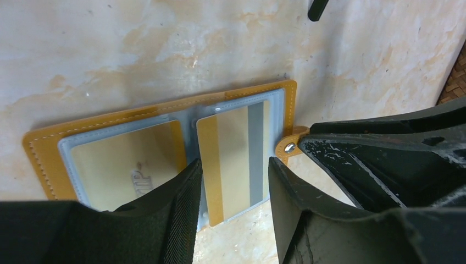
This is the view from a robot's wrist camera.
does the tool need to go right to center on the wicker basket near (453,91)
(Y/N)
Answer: Y
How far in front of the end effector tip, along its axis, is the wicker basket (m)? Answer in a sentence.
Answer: Measured along the approach axis, the fingertips are short of the wicker basket by 0.184 m.
